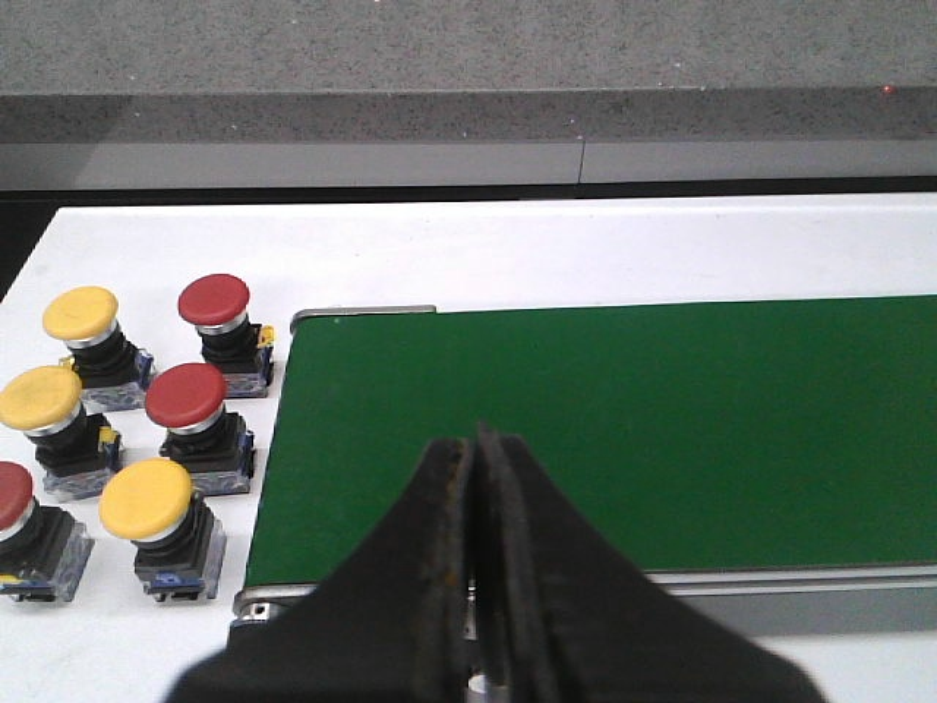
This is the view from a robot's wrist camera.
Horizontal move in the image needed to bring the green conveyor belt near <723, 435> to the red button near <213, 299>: left.
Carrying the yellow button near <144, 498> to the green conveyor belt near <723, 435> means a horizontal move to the right in the frame.
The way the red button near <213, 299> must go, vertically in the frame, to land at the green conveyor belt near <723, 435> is down.
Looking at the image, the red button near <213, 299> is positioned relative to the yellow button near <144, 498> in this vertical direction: up.
